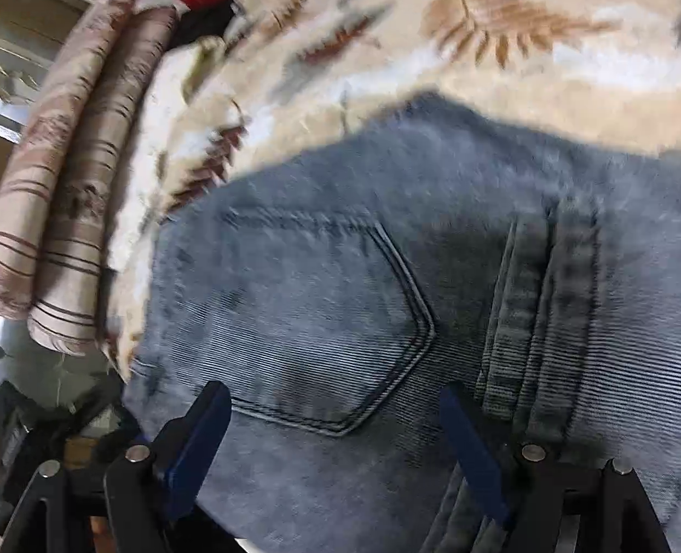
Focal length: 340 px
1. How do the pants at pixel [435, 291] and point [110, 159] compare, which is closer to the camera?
The pants at pixel [435, 291].
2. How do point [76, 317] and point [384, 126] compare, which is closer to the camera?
Point [384, 126].
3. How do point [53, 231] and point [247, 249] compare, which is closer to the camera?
Point [247, 249].
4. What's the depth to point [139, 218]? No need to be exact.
Approx. 17 inches.
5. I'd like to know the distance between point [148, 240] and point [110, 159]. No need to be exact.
Approx. 7 inches.
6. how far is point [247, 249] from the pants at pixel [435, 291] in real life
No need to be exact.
Approx. 4 inches.
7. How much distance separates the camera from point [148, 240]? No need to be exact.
Approx. 15 inches.
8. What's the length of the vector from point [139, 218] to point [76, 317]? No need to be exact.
Approx. 7 inches.
